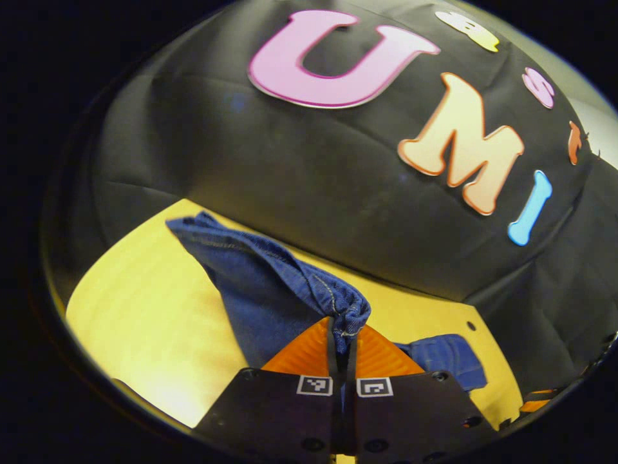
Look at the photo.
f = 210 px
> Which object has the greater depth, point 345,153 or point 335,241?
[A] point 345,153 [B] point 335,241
B
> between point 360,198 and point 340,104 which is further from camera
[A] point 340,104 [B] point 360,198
B
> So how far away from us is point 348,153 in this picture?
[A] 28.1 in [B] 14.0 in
B
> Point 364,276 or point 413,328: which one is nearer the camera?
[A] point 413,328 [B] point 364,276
A
